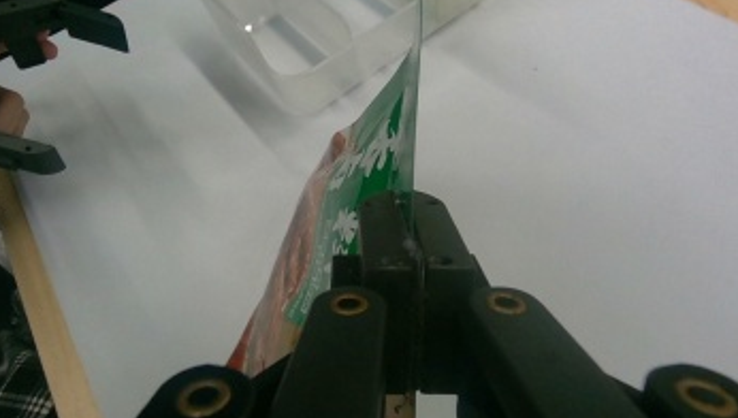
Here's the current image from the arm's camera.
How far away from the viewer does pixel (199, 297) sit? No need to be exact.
around 30 cm

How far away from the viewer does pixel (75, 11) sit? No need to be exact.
around 29 cm

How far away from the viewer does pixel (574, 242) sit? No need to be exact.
around 28 cm

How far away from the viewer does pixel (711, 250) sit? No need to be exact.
around 26 cm

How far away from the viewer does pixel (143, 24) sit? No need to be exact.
around 44 cm

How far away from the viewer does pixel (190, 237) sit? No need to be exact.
around 32 cm

